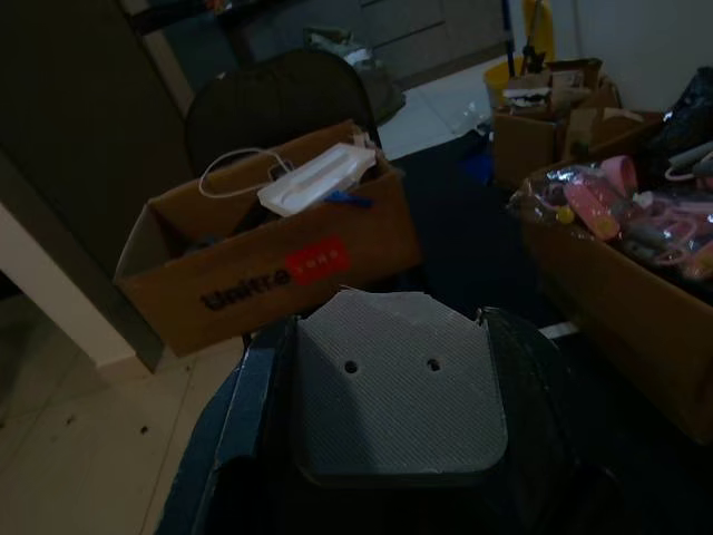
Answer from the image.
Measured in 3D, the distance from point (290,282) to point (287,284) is 0.6 cm.
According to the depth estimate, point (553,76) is 122.5 cm from the camera.
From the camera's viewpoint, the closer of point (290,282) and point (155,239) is point (290,282).
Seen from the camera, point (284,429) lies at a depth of 8.2 cm.
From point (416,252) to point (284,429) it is 67.8 cm.
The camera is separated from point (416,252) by 74.9 cm.
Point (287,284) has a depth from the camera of 74.1 cm.
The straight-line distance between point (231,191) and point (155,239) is 17.8 cm.
